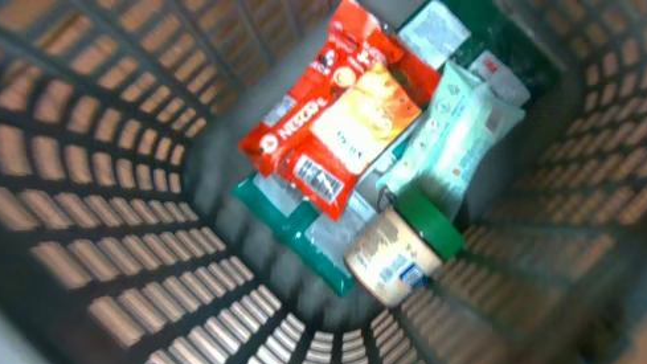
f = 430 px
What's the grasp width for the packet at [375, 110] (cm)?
Somewhere near 5.5 cm.
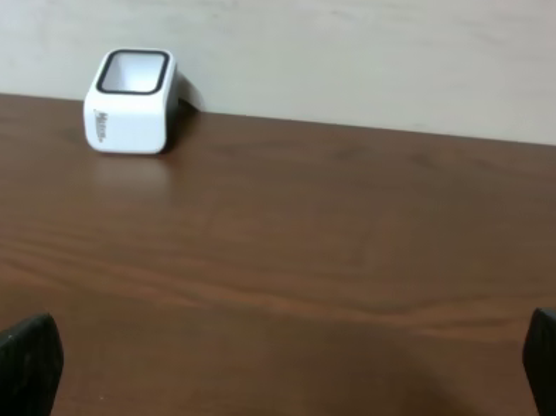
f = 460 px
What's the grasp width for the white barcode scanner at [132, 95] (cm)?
Somewhere near 9.3 cm.
